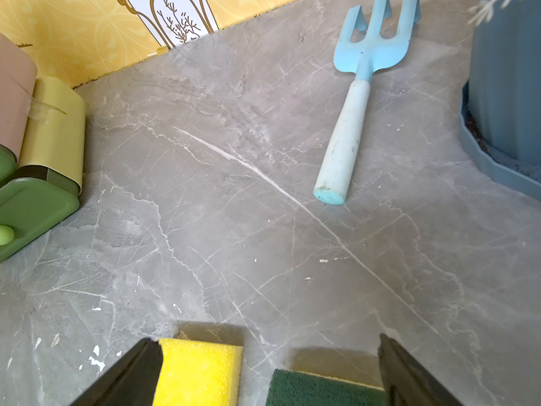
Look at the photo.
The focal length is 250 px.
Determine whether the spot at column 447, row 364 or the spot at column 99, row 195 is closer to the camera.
Closer: the spot at column 447, row 364
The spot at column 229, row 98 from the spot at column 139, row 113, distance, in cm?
My estimate is 16.7 centimetres.
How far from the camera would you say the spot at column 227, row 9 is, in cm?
Approximately 41.4 centimetres.
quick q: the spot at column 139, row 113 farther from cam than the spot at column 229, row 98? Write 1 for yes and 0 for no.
1
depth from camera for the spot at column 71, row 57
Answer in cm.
About 50.6 centimetres from the camera.
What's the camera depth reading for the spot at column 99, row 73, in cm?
It's roughly 53.1 centimetres from the lens.
